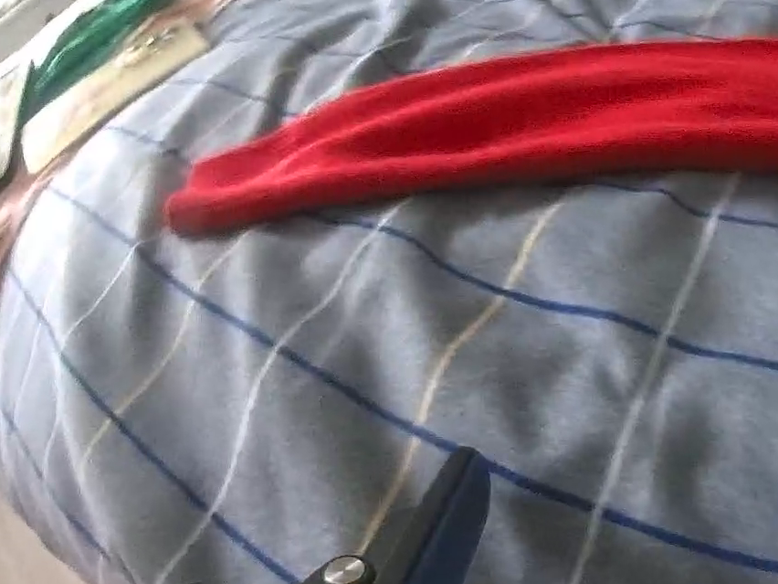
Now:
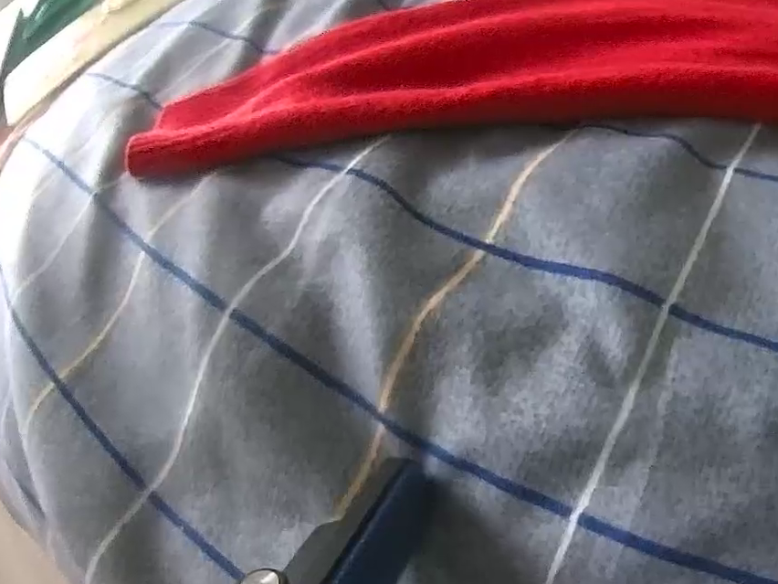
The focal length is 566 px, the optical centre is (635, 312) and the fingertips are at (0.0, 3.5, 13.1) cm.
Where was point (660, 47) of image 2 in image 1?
[650, 107]
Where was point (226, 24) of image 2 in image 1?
[244, 85]
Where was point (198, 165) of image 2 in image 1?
[237, 221]
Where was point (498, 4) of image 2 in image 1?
[501, 69]
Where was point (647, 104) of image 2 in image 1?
[640, 161]
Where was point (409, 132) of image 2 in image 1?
[431, 193]
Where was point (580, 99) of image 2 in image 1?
[582, 159]
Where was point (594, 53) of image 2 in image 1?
[591, 115]
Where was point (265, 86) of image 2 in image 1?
[292, 149]
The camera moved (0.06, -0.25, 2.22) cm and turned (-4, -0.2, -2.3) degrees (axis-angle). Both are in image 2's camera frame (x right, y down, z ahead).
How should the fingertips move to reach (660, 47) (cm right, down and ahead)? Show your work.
Same point in image 1: (650, 107)
Lens distortion: too large to triangulate
Depth by eye: about 17.4 cm
Right of the camera: about 0.8 cm
Down from the camera: about -8.8 cm
From the fingertips = (right, down, depth) - fingertips = (0.8, -8.8, 17.4) - (0.0, 3.5, 13.1) = (0.8, -12.3, 4.3) cm
Is that point where the fingertips would close? no
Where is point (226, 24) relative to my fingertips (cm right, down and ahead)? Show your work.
Same point in image 1: (244, 85)
Lens distortion: too large to triangulate
Depth by eye: about 19.1 cm
Right of the camera: about -19.6 cm
Down from the camera: about -13.8 cm
From the fingertips = (right, down, depth) - fingertips = (-19.6, -13.8, 19.1) - (0.0, 3.5, 13.1) = (-19.6, -17.3, 6.0) cm
Is that point where the fingertips would close? no
